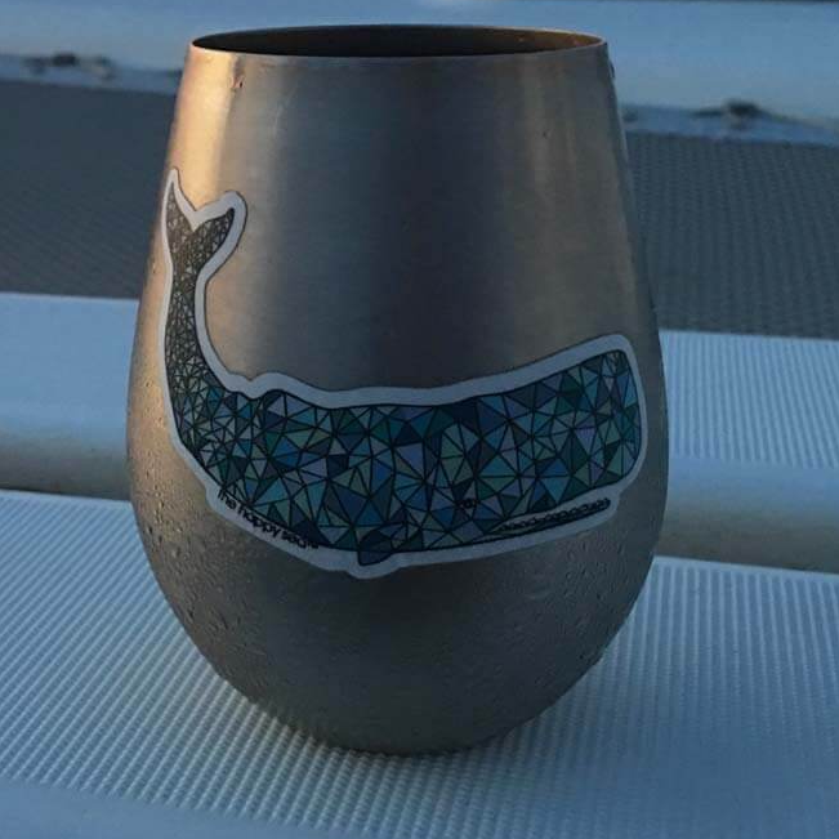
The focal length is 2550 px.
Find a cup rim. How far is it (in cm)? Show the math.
Position in the image: (397, 43)
Edges: (192, 47), (602, 43)
Size in the image = sqrt((602 - 192)^2 + (47 - 43)^2) = 410 px
Real size ≈ 7.1 cm
Depth = focal length * real size / size in the image = 2550 * 7.1 / 410 = 44.2 cm
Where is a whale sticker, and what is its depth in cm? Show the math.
Position in the image: (389, 437)
Edges: (161, 375), (617, 495)
Size in the image = sqrt((617 - 161)^2 + (495 - 375)^2) = 472 px
Real size ≈ 7.7 cm
Depth = focal length * real size / size in the image = 2550 * 7.7 / 472 = 41.6 cm
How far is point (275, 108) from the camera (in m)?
0.42
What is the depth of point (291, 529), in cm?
41.9
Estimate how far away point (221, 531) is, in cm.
42.3
